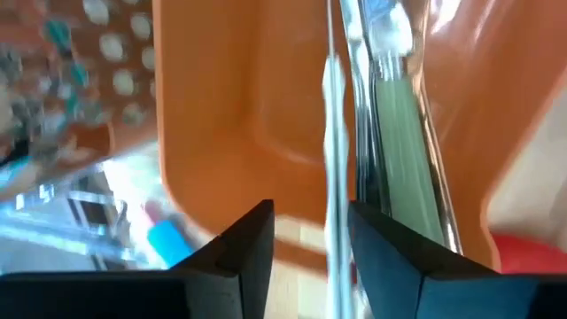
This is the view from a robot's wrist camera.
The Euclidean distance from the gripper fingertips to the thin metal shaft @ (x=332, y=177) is 22 mm.
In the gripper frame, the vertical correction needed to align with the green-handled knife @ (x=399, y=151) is 23 mm up.
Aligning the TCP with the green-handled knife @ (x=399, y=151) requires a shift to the right.
